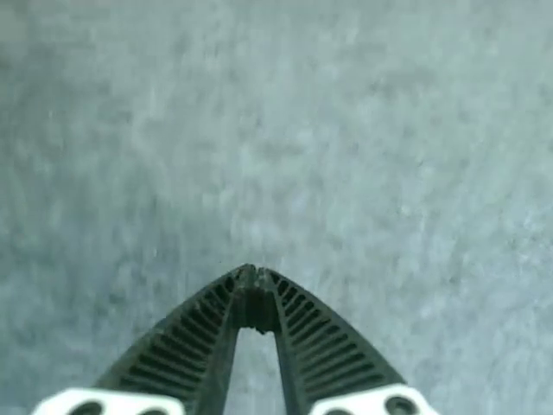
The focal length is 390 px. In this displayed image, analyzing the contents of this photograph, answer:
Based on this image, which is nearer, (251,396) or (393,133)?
(251,396)

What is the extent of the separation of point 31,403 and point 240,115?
0.133m

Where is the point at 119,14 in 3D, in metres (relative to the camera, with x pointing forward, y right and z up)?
(0.184, -0.078, 0.091)

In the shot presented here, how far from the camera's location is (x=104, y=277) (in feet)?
0.481

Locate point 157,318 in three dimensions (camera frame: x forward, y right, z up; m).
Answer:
(0.145, -0.048, -0.041)

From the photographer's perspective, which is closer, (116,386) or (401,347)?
(116,386)

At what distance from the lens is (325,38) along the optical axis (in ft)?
0.625

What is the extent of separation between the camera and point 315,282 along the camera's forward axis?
6.08 inches

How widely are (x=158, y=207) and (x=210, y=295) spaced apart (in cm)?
6.1

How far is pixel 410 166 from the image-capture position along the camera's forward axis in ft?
0.568

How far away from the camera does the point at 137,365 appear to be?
3.30 inches

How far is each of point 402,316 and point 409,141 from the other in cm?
7.7

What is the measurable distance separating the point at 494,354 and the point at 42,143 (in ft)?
0.657

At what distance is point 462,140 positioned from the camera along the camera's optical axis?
0.179 metres

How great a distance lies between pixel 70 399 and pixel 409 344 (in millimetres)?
120

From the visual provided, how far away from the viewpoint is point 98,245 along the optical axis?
0.491 feet

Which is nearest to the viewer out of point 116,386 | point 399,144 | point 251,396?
point 116,386

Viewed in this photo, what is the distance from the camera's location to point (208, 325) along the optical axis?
9.9 centimetres

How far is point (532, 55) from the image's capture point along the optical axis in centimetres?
19.9

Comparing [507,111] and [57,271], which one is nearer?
[57,271]

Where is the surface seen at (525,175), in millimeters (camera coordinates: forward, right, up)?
(177, 109, 15)

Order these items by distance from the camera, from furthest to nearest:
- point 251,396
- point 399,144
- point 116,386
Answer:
point 399,144
point 251,396
point 116,386

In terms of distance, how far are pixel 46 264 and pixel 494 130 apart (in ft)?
0.652
